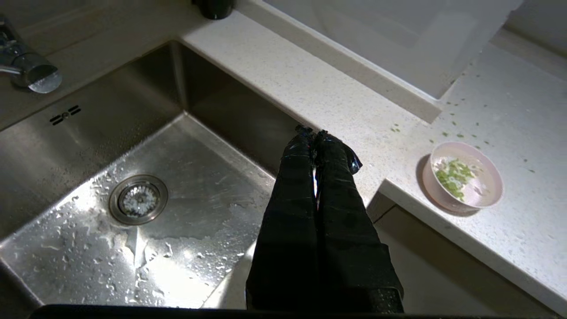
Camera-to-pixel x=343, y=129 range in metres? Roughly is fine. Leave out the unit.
0.51
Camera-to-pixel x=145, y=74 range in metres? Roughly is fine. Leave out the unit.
0.58
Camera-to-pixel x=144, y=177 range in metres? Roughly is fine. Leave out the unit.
0.63
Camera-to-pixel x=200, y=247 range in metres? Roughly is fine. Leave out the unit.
0.58
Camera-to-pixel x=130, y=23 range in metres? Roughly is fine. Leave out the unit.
0.57
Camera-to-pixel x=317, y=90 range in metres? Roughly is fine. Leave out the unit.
0.55
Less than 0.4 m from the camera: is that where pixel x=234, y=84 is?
No.
